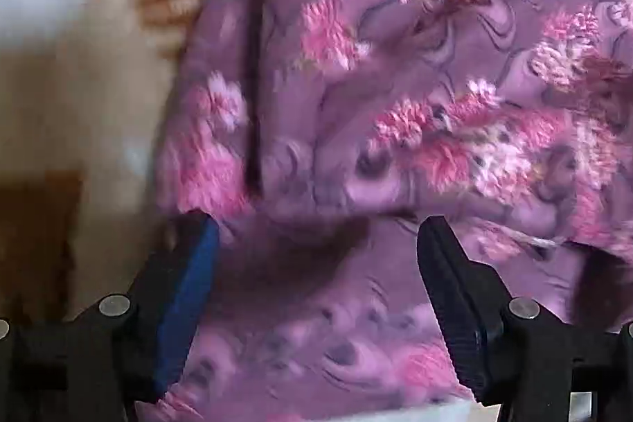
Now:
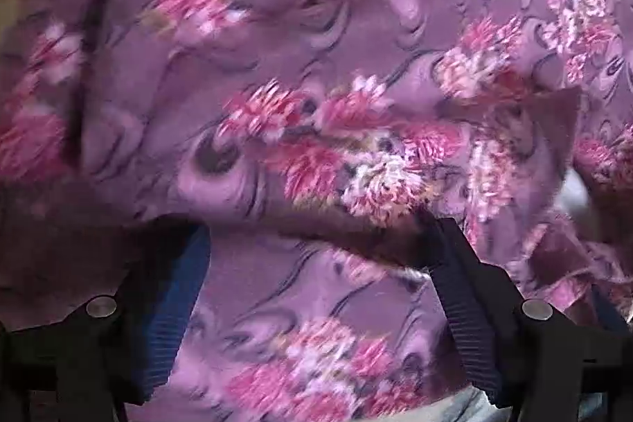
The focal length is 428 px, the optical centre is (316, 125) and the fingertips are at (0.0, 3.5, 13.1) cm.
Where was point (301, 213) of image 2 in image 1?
[447, 200]
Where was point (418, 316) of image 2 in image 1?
[554, 284]
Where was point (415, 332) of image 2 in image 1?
[552, 297]
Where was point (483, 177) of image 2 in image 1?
[590, 149]
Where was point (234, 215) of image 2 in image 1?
[394, 211]
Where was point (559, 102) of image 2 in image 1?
out of view
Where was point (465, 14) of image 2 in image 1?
[542, 11]
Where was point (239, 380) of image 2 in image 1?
[409, 362]
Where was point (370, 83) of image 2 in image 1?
[482, 86]
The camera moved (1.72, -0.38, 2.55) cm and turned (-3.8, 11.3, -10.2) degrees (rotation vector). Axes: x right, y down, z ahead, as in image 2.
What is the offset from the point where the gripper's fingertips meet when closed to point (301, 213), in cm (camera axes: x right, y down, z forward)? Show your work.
In image 1: (447, 200)
Lens distortion: too large to triangulate
Estimated depth ≈ 12.6 cm
Right of the camera = (x − centre x) × depth ÷ focal length = (301 − 316) × 12.6 ÷ 428 = -0.4 cm
Down from the camera = (y − centre y) × depth ÷ focal length = (213 − 125) × 12.6 ÷ 428 = 2.6 cm
Offset = (right, down, depth) − fingertips = (-0.4, 2.6, 12.6) − (0.0, 3.5, 13.1) = (-0.4, -0.9, -0.5) cm
Between the fingers? yes
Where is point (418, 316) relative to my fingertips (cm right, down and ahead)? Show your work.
In image 1: (554, 284)
Lens distortion: too large to triangulate
Estimated depth ≈ 15.6 cm
Right of the camera ≈ 4.1 cm
Down from the camera ≈ 7.6 cm
Offset = (right, down, depth) − fingertips = (4.1, 7.6, 15.6) − (0.0, 3.5, 13.1) = (4.1, 4.1, 2.5) cm
Between the fingers? no
